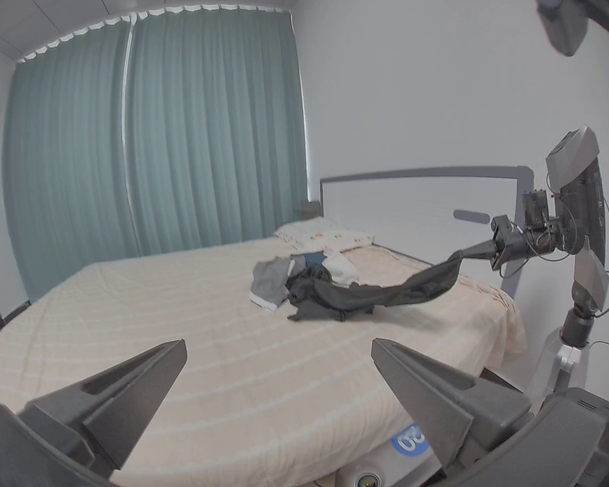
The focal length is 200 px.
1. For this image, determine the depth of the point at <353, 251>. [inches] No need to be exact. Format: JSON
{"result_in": 47}
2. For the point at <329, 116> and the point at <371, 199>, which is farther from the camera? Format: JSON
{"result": "point at <329, 116>"}
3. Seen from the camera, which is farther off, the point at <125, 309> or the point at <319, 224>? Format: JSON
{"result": "point at <319, 224>"}
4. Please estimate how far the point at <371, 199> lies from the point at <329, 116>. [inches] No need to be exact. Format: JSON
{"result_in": 32}
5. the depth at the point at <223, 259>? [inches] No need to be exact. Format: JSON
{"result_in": 46}
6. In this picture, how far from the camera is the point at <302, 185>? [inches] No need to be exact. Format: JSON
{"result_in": 81}
